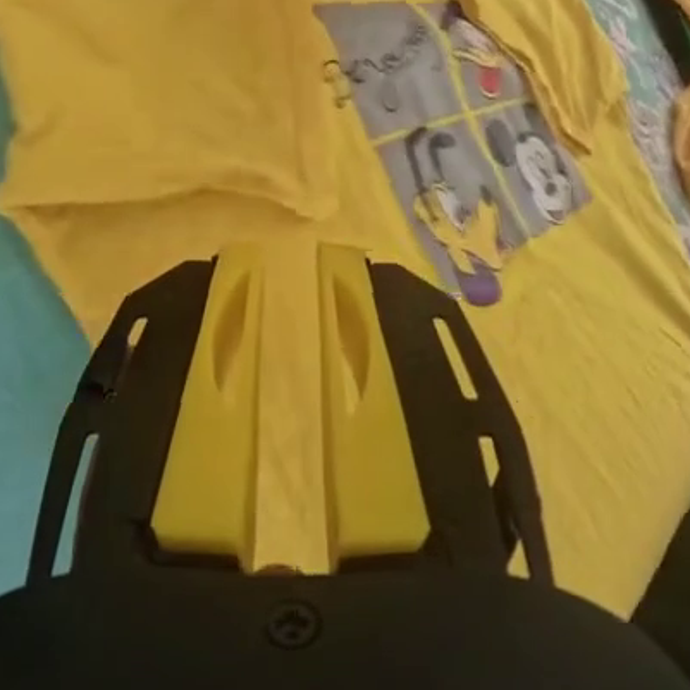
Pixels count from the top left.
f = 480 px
Point 4,369 or point 286,67, which one's closer?
=> Point 4,369.
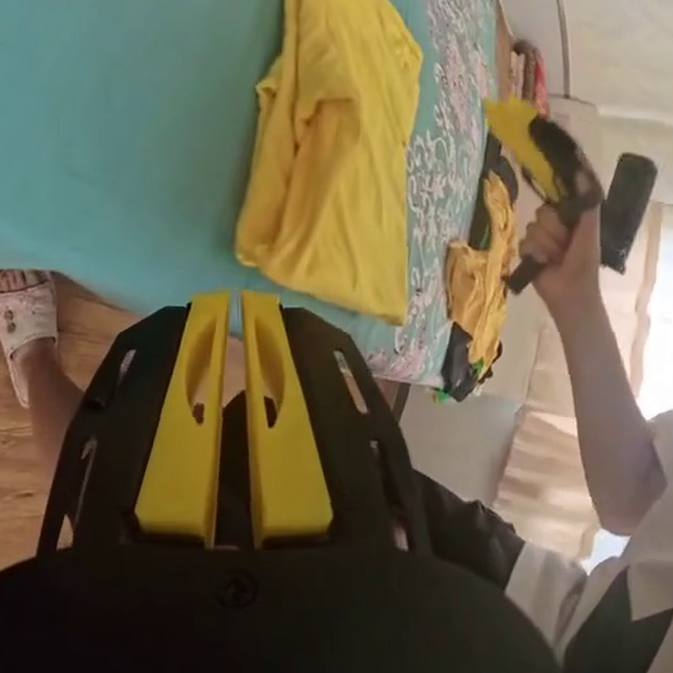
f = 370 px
Point 281,191 or point 453,176, which one's closer?
=> Point 281,191.
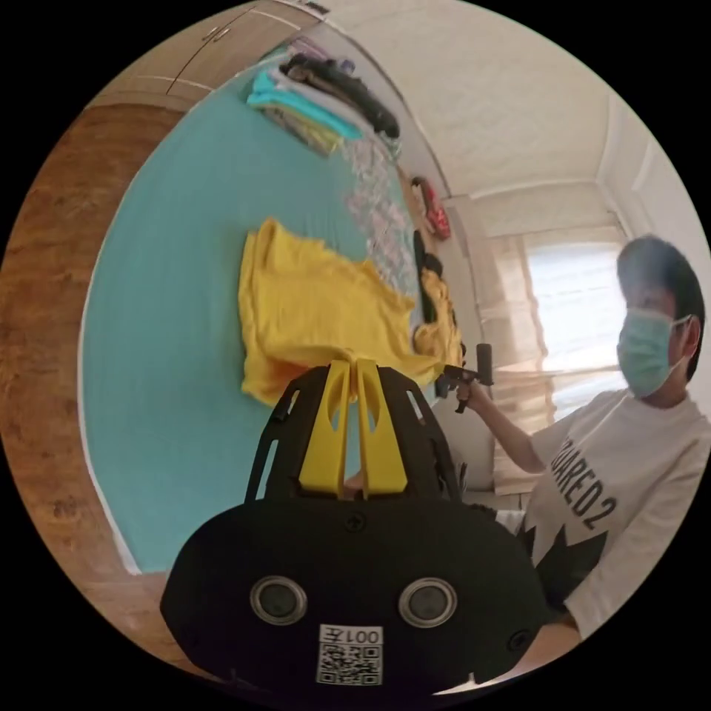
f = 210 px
Point 484,292 or point 250,457, which one's closer?
=> Point 250,457.
